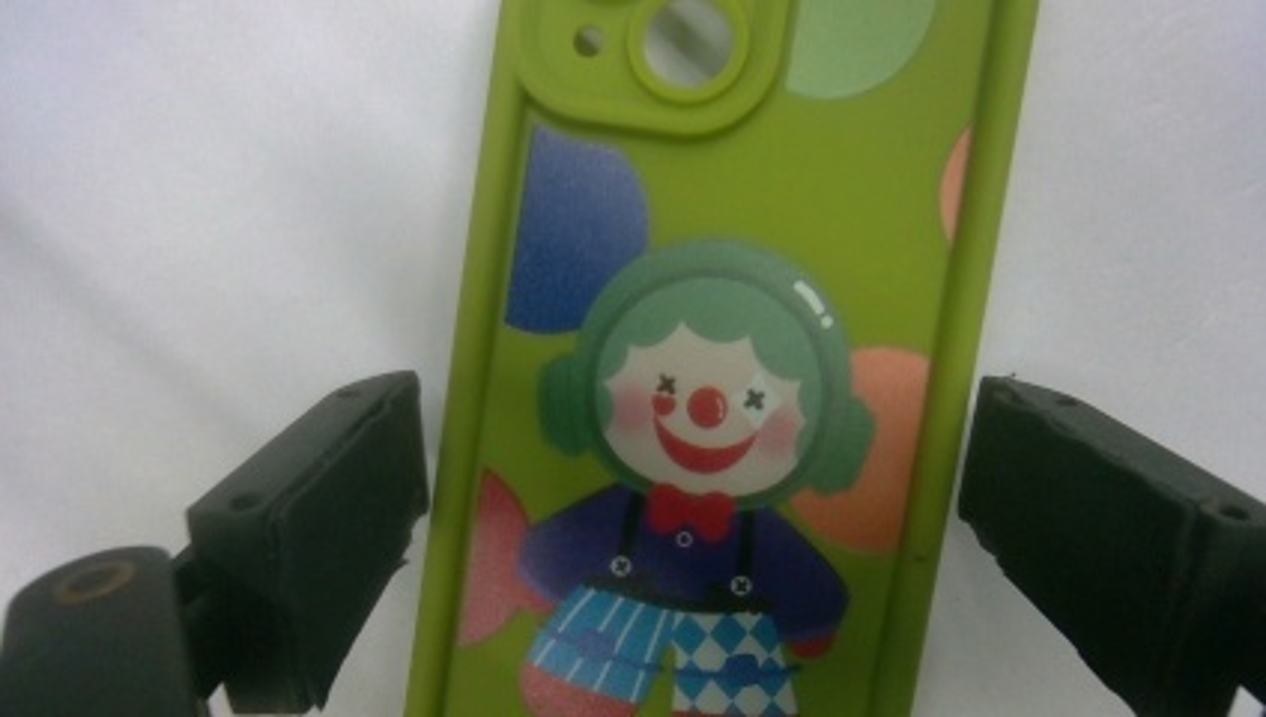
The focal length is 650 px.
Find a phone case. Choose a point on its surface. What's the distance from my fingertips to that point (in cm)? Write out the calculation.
Where the fingertips would meet: at (682, 408), depth ≈ 11.2 cm
Phone case: at (744, 162), depth ≈ 9.3 cm
Forward = object depth - fingertip depth = 9.3 - 11.2 = -1.9 cm
Right of the fingertips ≈ 0.7 cm
Down from the fingertips ≈ -3.7 cm
Straight-line distance = √(forward² + right² + down²) = √((-1.9)² + 0.7² + (-3.7)²) = 4.2 cm
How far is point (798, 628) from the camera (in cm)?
9.6
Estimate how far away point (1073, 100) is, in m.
0.102
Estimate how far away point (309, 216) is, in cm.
10.7
